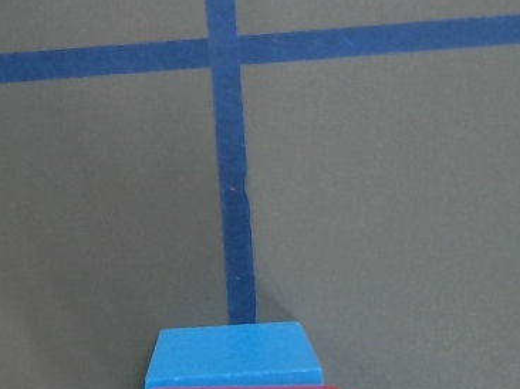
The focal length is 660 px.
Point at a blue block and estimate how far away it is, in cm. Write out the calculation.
Location: (274, 354)
Endpoints: (151, 360), (314, 352)
Apparent size = √((314 − 151)² + (360 − 352)²) = 163 px
Actual size ≈ 4.7 cm
Distance = focal length × actual size / apparent size = 660 × 4.7 / 163 = 19.0 cm
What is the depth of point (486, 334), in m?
0.223
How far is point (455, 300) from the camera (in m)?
0.223
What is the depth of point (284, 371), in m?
0.176
